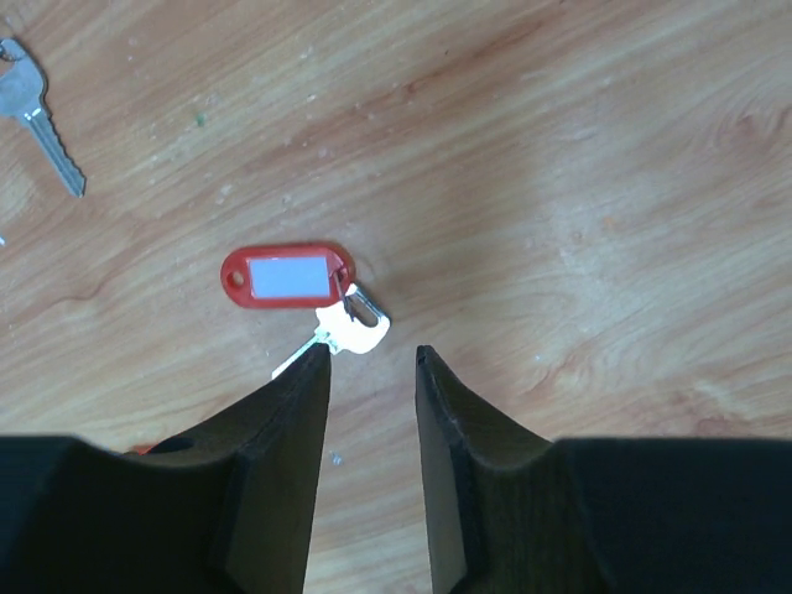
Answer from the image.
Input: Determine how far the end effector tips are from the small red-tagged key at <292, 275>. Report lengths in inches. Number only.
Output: 1.7
